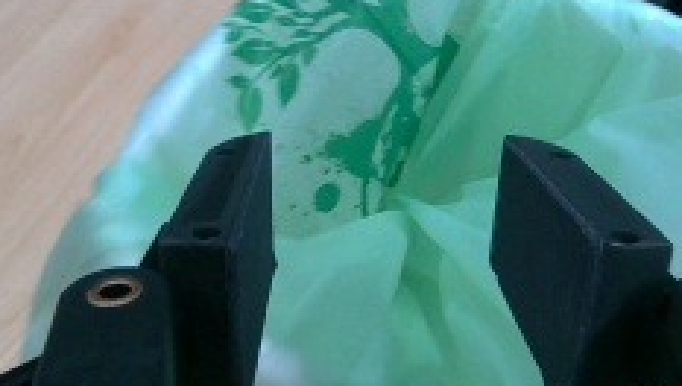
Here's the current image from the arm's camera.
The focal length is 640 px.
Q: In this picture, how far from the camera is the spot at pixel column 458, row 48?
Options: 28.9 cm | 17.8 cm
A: 17.8 cm
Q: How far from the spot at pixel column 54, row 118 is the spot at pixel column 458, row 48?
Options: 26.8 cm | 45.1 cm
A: 26.8 cm
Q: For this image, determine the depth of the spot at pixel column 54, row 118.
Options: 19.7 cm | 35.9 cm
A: 35.9 cm
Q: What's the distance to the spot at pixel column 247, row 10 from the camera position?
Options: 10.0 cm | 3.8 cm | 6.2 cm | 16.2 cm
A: 16.2 cm
